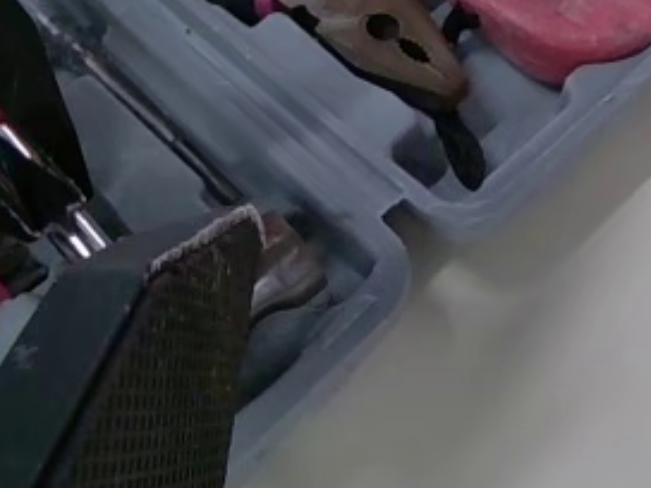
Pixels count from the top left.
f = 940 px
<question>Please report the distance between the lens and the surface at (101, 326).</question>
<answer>Around 7.3 centimetres.</answer>
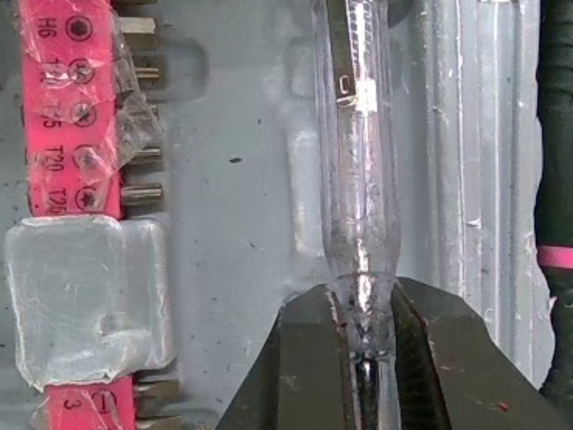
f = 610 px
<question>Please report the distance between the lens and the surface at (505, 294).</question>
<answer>Around 11.7 centimetres.</answer>
